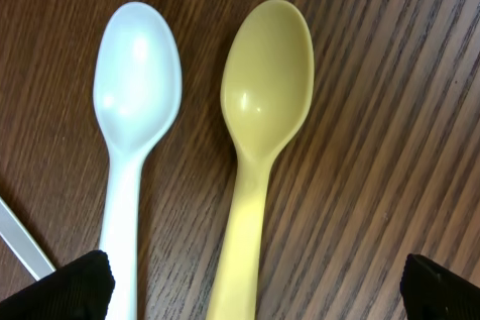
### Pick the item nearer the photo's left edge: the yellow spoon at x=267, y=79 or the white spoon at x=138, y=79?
the white spoon

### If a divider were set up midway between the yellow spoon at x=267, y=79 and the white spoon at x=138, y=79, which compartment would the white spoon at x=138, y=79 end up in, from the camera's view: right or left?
left

